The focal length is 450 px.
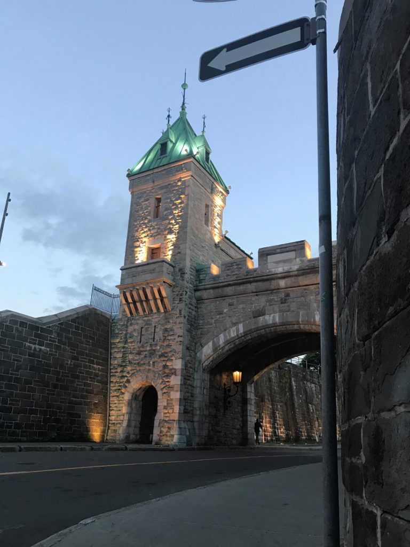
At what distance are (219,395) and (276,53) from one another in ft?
54.3

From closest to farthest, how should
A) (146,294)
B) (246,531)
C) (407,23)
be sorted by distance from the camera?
1. (407,23)
2. (246,531)
3. (146,294)

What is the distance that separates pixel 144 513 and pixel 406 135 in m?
3.85

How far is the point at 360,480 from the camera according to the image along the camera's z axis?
5.29ft

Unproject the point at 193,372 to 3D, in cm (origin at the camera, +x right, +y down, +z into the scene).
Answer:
(-43, 373, 1697)

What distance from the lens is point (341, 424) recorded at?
6.77ft

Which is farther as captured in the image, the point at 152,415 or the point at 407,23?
the point at 152,415

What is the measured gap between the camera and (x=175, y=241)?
18.1 metres

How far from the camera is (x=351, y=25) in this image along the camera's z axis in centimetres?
223

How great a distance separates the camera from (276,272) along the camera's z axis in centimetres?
1577

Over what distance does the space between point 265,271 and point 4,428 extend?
9848 mm

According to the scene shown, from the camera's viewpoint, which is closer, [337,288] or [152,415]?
[337,288]

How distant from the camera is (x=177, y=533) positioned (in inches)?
134

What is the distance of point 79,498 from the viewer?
4969 millimetres

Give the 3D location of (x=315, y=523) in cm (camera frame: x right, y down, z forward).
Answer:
(92, 208, 375)

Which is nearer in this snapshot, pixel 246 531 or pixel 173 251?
pixel 246 531

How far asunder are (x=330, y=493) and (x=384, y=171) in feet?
4.91

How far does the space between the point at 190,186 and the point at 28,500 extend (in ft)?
49.6

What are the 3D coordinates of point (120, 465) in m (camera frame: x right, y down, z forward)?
(-1.52, 3.46, 8.11)

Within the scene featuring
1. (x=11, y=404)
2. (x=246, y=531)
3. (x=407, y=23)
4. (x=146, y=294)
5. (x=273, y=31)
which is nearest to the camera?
(x=407, y=23)

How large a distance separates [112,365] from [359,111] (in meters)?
17.5

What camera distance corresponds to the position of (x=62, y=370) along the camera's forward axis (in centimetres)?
1616

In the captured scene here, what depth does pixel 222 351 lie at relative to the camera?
16.8 meters
